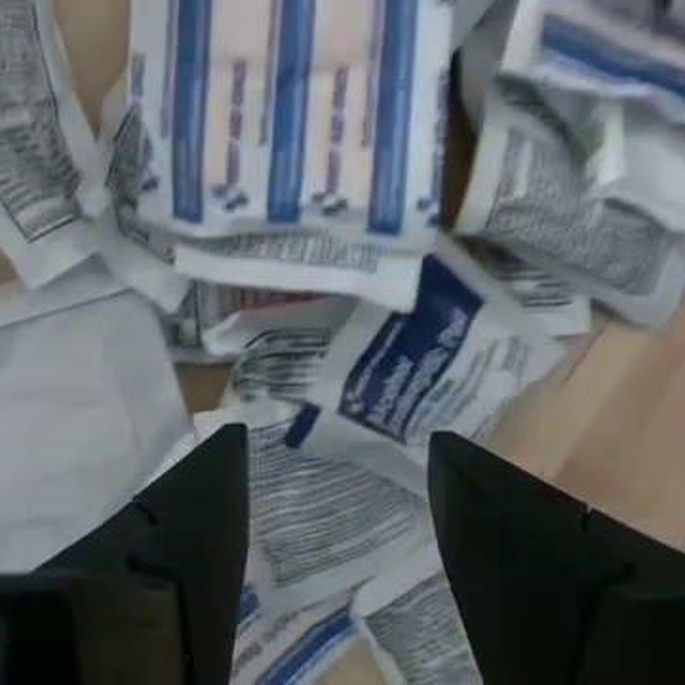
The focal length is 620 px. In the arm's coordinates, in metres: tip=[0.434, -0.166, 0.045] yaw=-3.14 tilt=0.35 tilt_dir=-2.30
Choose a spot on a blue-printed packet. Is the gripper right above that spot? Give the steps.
Blue-printed packet: at (410, 371)
Where the gripper would land: (319, 433)
Offset right in the picture ~ 0.018 m
Offset up in the picture ~ 0.013 m
Picture right, in the arm's axes = (cos(yaw), sin(yaw)) = (cos(-3.14), sin(-3.14)) = (-1.000, -0.002)
Picture up, in the arm's axes = (-sin(yaw), cos(yaw)) = (0.002, -1.000)
Move = offset right * picture right + offset up * picture up = 0.018 * (-1.000, -0.002) + 0.013 * (0.002, -1.000) = (-0.018, -0.013) m
Target = tip + move = (0.434, -0.166) + (-0.018, -0.013) = (0.416, -0.179) m
Length of the move = sqrt((-0.018)**2 + (-0.013)**2) = 0.022 m
Lined up (within 0.02 m)? 0.022 >= 0.02, so no
